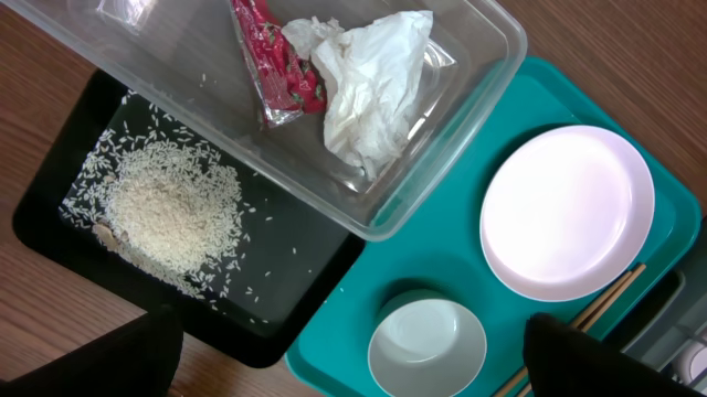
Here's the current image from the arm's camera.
- Quick one: gripper-relative move to the bowl at (428,341), all three components? A rough figure will do.
- right 0.08 meters, down 0.25 meters, forward 0.22 meters
- you're the gripper. is the plate at (568,205) less than 0.6 meters from your fingertips? Yes or no?
- yes
